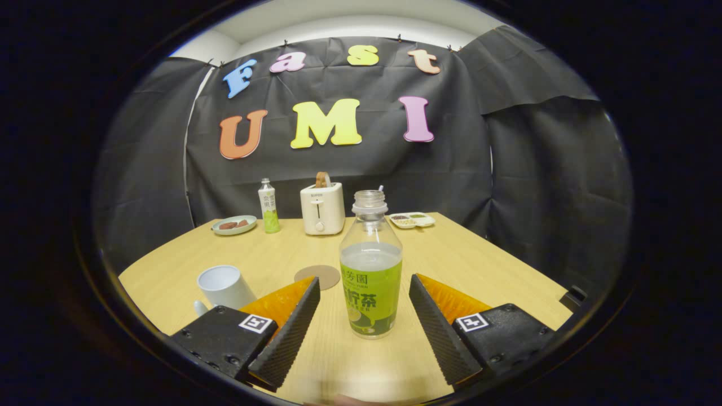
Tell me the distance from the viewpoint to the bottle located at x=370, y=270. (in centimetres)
About 14.5 centimetres.

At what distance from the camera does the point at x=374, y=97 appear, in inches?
About 30.7 inches.

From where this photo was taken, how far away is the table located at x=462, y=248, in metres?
About 0.412 metres.

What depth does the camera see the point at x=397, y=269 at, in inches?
About 6.2 inches.

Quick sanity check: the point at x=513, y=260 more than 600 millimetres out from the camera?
No.

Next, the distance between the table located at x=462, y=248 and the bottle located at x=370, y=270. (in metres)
About 0.368 metres.

